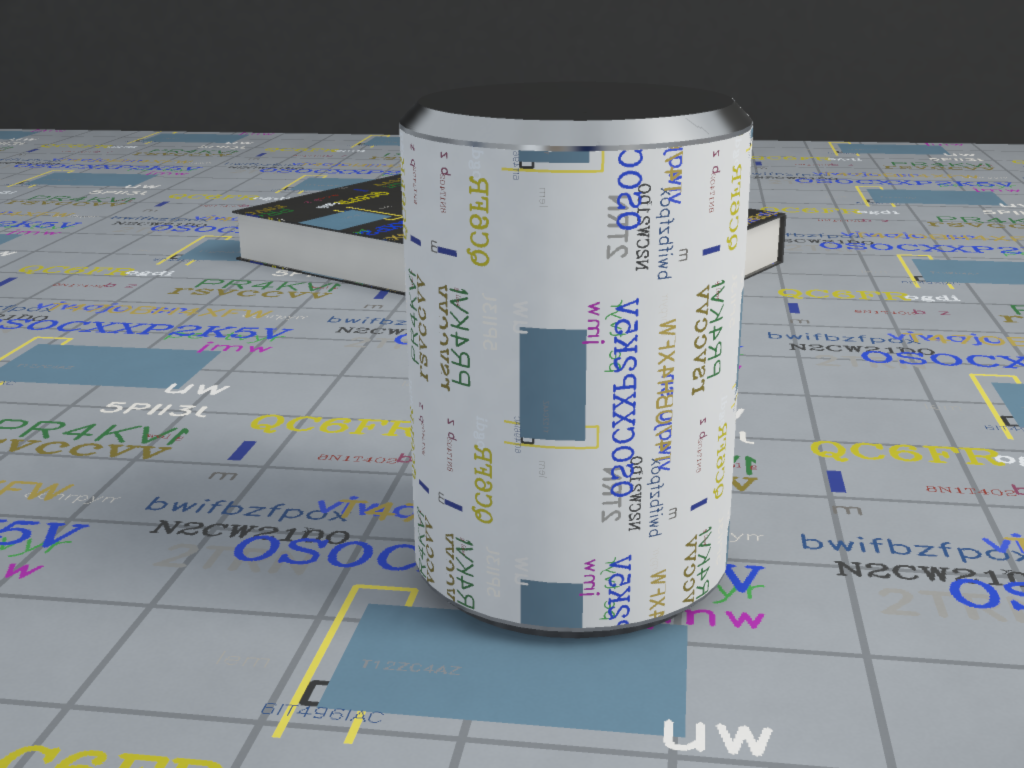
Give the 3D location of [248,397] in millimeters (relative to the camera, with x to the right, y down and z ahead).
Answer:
(-87, 4, 408)

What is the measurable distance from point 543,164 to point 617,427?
0.179ft

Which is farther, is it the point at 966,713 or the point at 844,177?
the point at 844,177

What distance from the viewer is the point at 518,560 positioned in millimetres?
258

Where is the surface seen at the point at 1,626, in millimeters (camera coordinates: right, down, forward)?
(-112, 53, 273)

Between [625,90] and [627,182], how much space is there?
0.052 meters

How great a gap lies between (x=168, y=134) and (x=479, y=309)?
0.782 m

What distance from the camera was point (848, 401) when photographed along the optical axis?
0.401m

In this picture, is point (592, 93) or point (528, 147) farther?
point (592, 93)

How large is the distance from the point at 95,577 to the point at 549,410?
0.124 meters

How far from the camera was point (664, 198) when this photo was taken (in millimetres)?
233

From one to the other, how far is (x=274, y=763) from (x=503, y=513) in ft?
0.218

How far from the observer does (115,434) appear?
1.241ft

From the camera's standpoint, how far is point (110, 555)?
0.997 ft

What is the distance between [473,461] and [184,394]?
18.6cm

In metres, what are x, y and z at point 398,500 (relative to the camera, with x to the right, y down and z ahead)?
(-0.030, 0.031, 0.333)

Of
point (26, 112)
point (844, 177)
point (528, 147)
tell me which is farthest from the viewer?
point (26, 112)

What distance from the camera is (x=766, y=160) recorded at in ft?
2.723

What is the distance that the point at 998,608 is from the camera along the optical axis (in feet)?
0.909

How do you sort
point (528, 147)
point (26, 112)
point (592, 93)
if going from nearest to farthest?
point (528, 147)
point (592, 93)
point (26, 112)

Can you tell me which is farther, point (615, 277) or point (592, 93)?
point (592, 93)

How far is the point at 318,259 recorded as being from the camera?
551mm

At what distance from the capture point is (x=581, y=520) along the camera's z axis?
0.252 m
